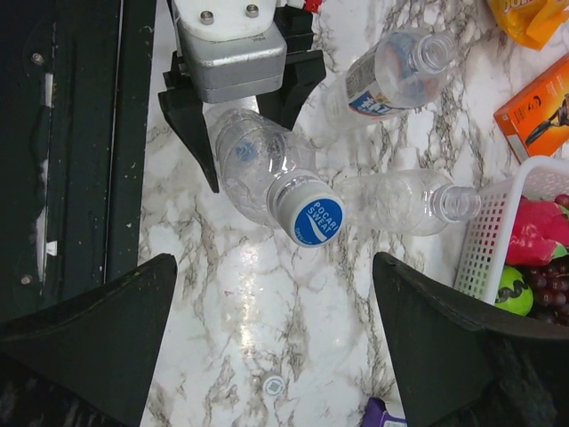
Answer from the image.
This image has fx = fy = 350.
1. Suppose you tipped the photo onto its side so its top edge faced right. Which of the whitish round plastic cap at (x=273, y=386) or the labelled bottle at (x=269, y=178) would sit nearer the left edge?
the whitish round plastic cap
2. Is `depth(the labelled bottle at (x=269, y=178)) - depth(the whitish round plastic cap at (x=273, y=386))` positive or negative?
negative
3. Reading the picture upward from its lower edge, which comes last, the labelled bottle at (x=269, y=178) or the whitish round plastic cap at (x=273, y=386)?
the labelled bottle
